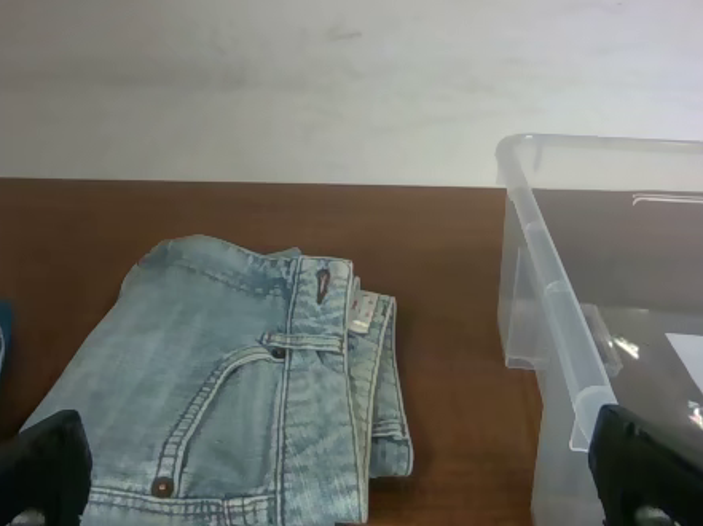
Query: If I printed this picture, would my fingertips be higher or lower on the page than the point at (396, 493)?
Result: In the picture, the fingertips appear higher than the point at (396, 493).
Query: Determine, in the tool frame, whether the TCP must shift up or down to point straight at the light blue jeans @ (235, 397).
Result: Move the gripper down.
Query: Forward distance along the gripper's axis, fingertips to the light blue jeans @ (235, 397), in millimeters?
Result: I'd say 152 mm.
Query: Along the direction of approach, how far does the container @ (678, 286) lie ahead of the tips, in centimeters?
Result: 26.5 cm in the pointing direction.
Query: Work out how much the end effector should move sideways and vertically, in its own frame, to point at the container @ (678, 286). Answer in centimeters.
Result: Shift 25.0 cm right and 11.9 cm down.
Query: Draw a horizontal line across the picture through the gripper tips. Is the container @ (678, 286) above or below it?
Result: The container @ (678, 286) appears above the gripper tips in the picture.
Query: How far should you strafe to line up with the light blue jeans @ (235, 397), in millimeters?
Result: Looks like 60 mm left.
